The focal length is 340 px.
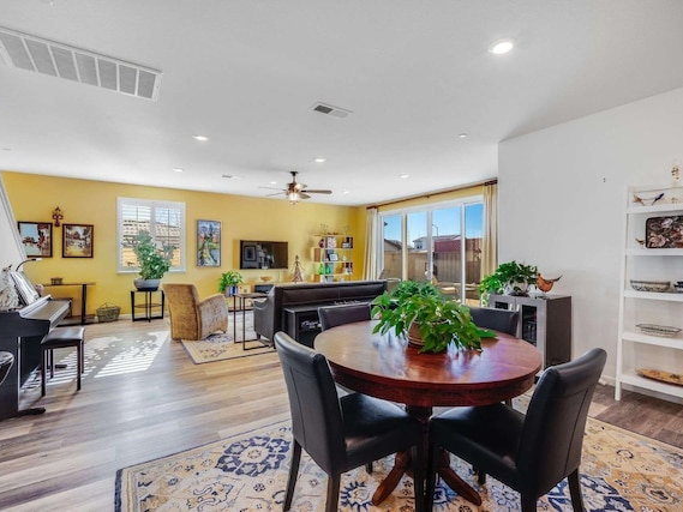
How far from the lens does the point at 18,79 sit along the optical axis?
2.76 m

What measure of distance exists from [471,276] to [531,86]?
451 centimetres

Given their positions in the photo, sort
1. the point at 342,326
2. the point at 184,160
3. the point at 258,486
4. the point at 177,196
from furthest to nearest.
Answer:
the point at 177,196 > the point at 184,160 > the point at 342,326 > the point at 258,486

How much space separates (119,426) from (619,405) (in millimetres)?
3970

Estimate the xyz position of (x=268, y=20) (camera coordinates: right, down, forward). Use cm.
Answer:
(-42, -136, 200)

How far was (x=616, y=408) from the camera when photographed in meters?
2.77

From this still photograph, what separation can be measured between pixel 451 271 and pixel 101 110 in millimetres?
6202

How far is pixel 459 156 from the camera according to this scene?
4.68 metres

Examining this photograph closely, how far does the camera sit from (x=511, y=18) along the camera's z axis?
1907 mm

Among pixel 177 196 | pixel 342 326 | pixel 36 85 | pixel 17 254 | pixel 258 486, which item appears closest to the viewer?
pixel 258 486

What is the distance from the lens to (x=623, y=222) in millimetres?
2919

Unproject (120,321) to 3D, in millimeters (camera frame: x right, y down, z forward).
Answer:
(-3935, 1177, 6334)

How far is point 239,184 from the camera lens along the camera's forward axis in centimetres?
663

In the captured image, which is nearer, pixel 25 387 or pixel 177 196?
pixel 25 387

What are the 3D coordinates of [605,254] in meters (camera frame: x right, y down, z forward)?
(2.54, -0.01, 3.21)

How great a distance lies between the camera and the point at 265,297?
191 inches

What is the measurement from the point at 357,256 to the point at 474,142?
19.0 feet

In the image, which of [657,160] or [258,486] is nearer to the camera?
[258,486]

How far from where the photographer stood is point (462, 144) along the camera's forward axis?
417 centimetres

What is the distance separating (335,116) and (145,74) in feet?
5.24

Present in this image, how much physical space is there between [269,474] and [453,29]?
9.28 ft

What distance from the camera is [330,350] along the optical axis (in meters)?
1.82

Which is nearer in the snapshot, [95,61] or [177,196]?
[95,61]
